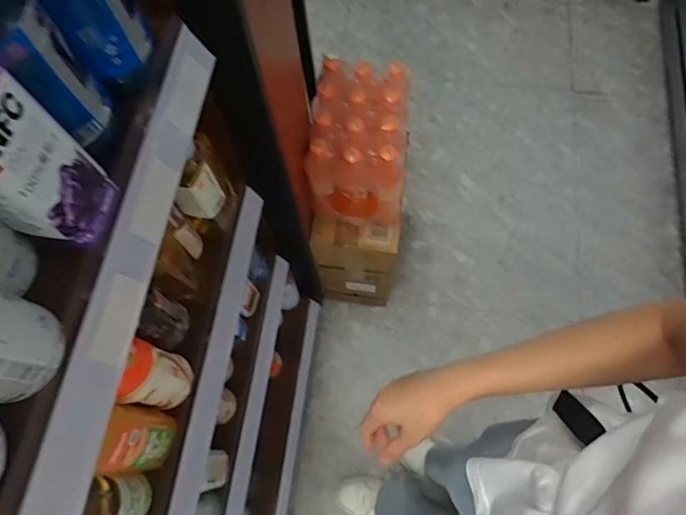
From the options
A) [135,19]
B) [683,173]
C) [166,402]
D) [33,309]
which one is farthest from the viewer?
[683,173]

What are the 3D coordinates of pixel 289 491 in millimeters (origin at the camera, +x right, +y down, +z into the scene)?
(-137, 594, 1255)

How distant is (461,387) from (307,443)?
943mm

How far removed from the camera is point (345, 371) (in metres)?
1.427

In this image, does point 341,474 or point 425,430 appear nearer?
point 425,430

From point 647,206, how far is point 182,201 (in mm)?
1600

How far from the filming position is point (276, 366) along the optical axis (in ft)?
3.913

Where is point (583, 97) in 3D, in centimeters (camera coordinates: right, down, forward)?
(83.9, -55.7, 172.3)

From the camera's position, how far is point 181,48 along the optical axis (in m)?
0.430

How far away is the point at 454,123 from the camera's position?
1751mm

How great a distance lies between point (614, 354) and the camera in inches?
16.62

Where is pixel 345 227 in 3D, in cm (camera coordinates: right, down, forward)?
(0.6, -6.6, 107.7)

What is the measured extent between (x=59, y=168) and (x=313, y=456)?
1180 mm

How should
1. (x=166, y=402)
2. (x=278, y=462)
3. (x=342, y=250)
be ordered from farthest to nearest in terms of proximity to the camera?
(x=278, y=462), (x=342, y=250), (x=166, y=402)

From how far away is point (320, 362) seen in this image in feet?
4.707

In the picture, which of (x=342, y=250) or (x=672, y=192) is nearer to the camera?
(x=342, y=250)

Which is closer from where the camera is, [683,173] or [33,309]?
[33,309]

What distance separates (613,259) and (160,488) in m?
1.407

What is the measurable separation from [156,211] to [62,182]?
94 millimetres

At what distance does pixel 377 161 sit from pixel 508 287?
82.6 centimetres

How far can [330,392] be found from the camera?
140.1 centimetres

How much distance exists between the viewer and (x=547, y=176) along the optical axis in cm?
169.3

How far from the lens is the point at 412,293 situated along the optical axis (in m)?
1.482
